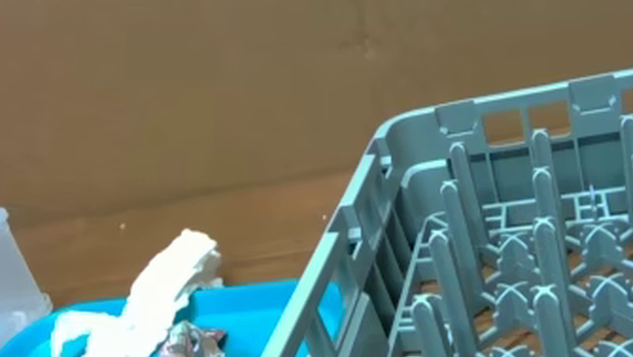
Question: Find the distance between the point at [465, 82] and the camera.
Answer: 22.9 inches.

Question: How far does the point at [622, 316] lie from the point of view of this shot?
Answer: 12.5 inches.

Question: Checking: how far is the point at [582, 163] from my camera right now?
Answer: 16.6 inches.

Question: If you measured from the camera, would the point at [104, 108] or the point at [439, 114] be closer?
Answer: The point at [439, 114].

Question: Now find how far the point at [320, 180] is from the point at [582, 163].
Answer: 11.8 inches.

